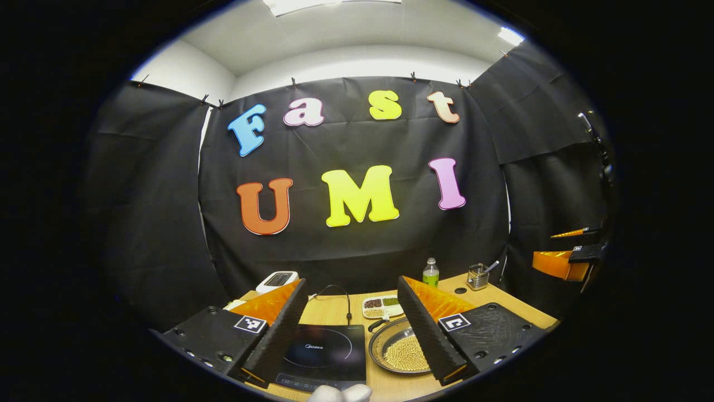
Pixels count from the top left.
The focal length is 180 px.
Q: distance from camera to the utensil at pixel <477, 276>? Reply in plain English.
A: That's 50.1 centimetres.
Q: distance from camera to the black handle at pixel <375, 324>? Reply in plain English.
A: That's 43.3 centimetres.
Q: distance from camera to the wooden table at pixel <334, 312>? Reply in plain English.
A: That's 54.0 centimetres.
Q: distance from camera to the spot at <294, 135>? Reply in plain English.
A: That's 79.5 centimetres.
Q: distance from camera to the spot at <404, 96>? Reply in plain English.
A: That's 82.0 centimetres.
Q: distance from camera to the spot at <391, 314>? Reply in plain English.
A: That's 47.6 centimetres.
Q: Could you estimate how far the spot at <337, 315> is from the camera? Reply in plain English.
A: Looks like 51.8 centimetres.
Q: The spot at <482, 237> is how far from the camera? Reply in plain English.
A: Depth: 75.1 centimetres.
